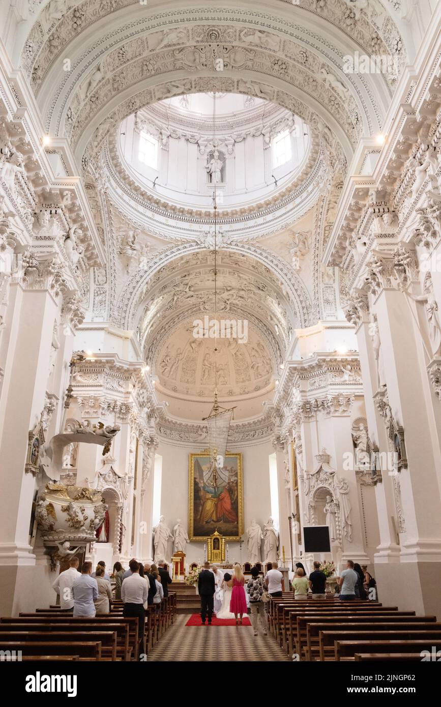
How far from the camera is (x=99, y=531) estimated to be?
634 inches

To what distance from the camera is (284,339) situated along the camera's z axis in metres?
23.4

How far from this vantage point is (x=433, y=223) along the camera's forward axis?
7.54 m

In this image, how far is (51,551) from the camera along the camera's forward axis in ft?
28.2

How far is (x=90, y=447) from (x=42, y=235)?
9417 mm

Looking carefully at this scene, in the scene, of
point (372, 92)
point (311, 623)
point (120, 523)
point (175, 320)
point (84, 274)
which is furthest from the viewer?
point (175, 320)

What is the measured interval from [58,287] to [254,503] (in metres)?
22.7

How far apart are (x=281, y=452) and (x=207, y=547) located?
6.94 meters

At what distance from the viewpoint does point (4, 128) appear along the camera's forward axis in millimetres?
7629

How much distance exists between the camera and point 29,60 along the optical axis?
355 inches

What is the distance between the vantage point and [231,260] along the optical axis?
2167 cm

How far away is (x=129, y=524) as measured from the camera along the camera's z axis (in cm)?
1862

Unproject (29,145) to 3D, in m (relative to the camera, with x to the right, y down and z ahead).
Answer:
(-3.05, -3.32, 8.08)

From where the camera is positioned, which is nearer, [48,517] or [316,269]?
[48,517]

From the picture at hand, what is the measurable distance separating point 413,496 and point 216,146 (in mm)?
20096

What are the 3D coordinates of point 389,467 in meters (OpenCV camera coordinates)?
(2.99, 2.01, 8.94)

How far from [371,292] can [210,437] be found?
14123 mm

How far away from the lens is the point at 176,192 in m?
22.3

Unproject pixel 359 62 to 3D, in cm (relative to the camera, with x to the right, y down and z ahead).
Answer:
(281, -590, 1026)

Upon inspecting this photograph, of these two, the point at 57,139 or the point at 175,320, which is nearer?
the point at 57,139

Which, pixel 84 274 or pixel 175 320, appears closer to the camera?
pixel 84 274

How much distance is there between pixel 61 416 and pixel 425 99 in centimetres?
854

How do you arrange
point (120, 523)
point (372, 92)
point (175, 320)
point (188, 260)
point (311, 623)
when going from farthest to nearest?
point (175, 320)
point (188, 260)
point (120, 523)
point (372, 92)
point (311, 623)
